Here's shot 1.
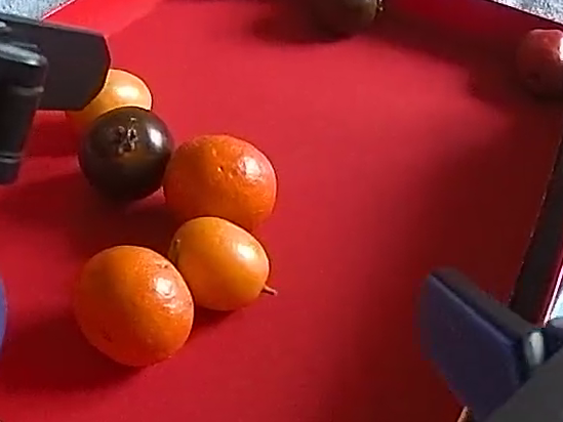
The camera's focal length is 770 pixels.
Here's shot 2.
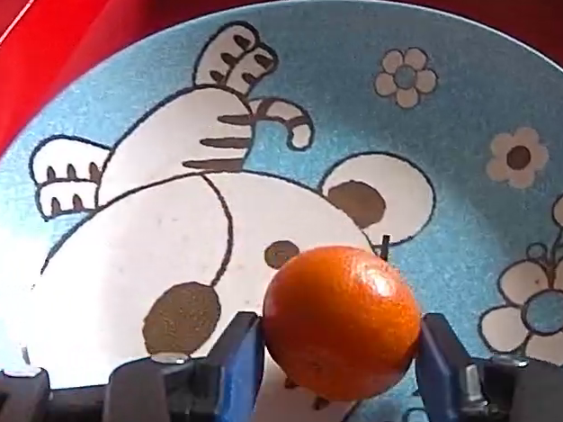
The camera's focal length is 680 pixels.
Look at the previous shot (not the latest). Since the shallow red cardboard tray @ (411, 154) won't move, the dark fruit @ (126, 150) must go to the right in the image to meet it.
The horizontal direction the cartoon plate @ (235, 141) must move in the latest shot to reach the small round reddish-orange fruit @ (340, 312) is right.
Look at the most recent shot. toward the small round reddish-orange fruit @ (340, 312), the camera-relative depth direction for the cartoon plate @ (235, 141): closer
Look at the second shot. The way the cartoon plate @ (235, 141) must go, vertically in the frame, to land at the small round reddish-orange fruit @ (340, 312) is down.
